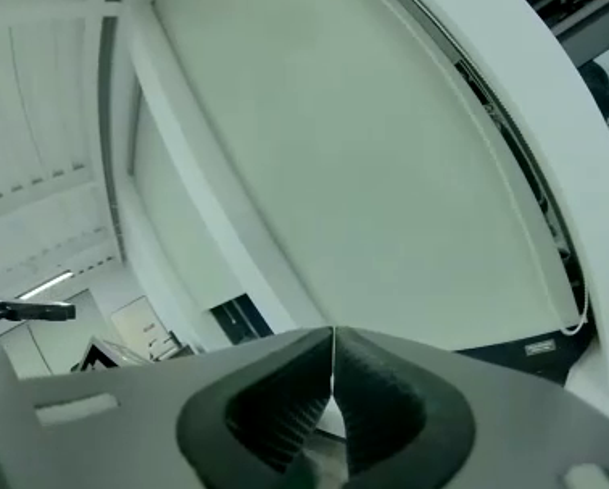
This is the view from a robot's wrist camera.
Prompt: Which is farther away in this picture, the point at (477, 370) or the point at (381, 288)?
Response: the point at (381, 288)

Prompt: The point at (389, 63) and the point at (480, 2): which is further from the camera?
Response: the point at (389, 63)

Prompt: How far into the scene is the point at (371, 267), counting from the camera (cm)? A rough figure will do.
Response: 60 cm

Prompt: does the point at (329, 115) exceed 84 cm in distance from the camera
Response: nope

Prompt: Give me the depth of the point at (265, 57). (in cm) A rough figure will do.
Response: 54 cm

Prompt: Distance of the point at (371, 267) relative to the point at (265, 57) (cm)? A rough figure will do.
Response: 62 cm

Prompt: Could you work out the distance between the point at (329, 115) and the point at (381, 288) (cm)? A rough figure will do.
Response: 44 cm

